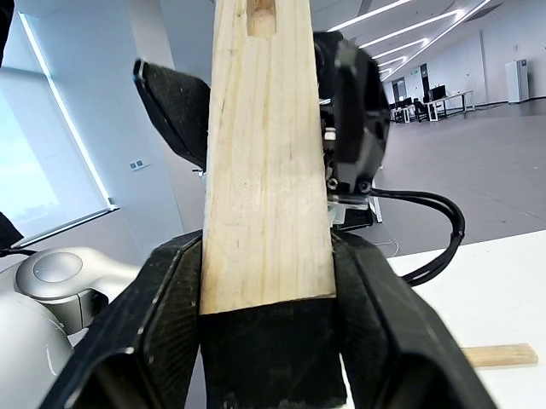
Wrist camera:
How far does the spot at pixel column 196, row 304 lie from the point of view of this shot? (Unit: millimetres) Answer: Around 77 millimetres.
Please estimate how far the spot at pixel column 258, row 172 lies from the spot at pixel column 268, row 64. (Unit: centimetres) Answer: Around 5.1 centimetres.
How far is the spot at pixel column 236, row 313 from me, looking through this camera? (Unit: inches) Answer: Around 3.1 inches.
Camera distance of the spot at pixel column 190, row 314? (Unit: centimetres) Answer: Around 7.3 centimetres.
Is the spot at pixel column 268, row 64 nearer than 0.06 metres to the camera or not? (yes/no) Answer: No.
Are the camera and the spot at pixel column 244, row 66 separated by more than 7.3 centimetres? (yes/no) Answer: Yes.
